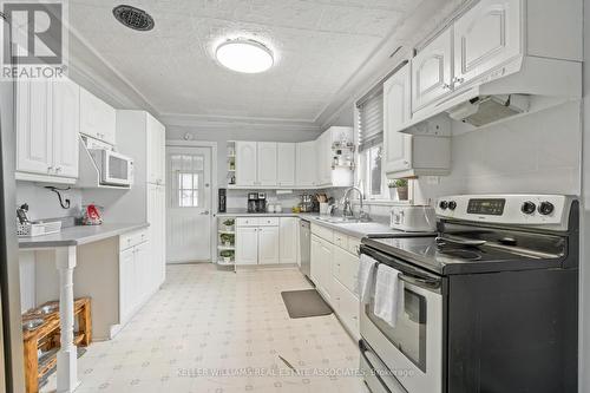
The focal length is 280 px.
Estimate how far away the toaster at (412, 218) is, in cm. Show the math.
Endpoints: (389, 218), (435, 218)
True span ≈ 33.8 cm
Span in the image = 435 − 389 = 46 px
Distance from the camera = focal length × true span ÷ span in the image = 280 × 33.8 ÷ 46 = 205.7 cm
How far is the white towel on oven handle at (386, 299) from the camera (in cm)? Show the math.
Endpoints: (390, 266), (385, 323)
True span ≈ 28.1 cm
Span in the image = √((390 − 385)² + (323 − 266)²) = 57 px
Distance from the camera = focal length × true span ÷ span in the image = 280 × 28.1 ÷ 57 = 138.0 cm
